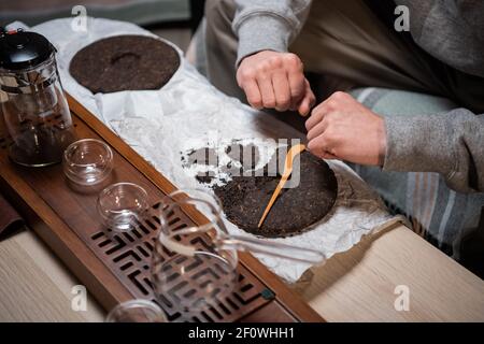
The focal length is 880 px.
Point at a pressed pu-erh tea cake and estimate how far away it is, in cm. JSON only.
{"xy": [287, 202], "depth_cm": 128.3}
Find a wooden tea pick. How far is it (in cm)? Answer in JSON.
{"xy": [283, 178], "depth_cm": 131.0}
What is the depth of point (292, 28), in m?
1.50
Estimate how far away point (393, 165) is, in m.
1.27
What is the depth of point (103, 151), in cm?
128.5
